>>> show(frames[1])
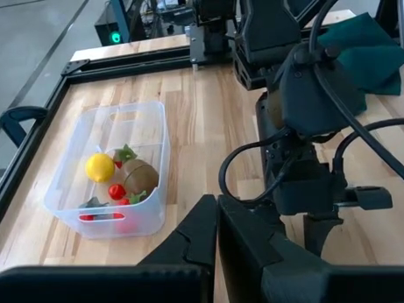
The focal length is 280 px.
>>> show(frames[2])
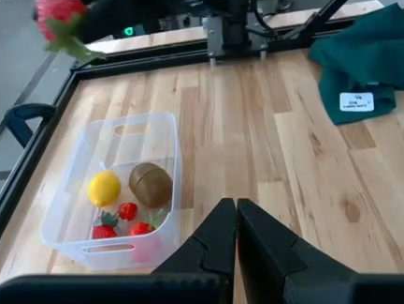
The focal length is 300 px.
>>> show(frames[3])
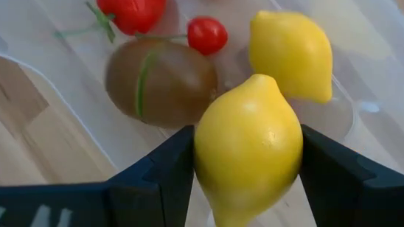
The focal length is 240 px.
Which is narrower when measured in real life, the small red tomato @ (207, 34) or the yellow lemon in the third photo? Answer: the small red tomato
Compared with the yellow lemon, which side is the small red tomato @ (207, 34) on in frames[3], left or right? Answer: left
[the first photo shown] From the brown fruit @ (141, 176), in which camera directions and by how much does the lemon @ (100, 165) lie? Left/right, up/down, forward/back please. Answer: left: 6.5 cm / up: 1.6 cm / forward: 2.0 cm
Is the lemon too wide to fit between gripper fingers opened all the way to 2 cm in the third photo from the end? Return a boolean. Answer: true
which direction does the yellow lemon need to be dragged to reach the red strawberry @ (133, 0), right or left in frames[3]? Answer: left
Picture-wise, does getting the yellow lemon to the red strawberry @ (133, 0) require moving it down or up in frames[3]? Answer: up
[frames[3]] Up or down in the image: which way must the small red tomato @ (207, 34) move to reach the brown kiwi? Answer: down
